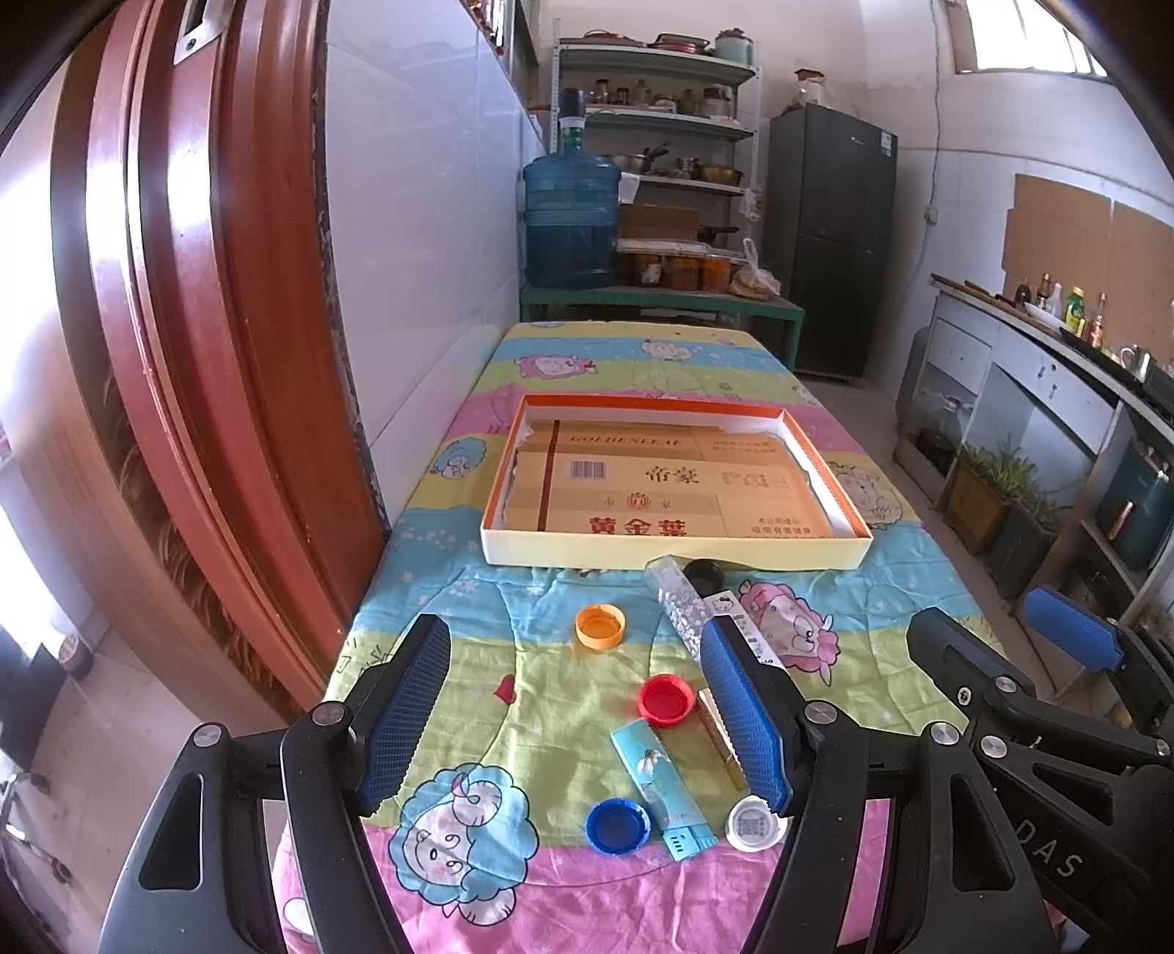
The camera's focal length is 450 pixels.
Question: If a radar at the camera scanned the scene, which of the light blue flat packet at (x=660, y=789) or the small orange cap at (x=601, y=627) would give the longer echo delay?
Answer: the small orange cap

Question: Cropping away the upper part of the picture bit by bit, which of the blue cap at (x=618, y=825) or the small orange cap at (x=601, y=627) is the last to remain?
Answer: the blue cap

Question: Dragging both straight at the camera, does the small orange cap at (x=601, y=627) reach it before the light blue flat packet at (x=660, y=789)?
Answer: no

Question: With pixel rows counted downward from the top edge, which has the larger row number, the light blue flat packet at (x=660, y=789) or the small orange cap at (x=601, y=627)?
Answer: the light blue flat packet

